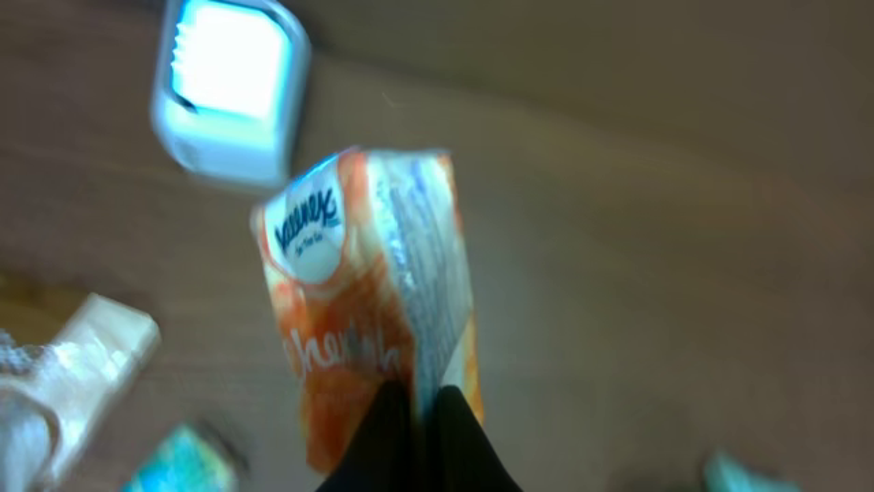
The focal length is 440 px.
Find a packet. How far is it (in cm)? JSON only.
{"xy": [359, 234], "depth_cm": 8.8}
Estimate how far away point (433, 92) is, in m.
0.426
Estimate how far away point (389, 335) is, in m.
0.091
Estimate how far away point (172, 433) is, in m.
0.311
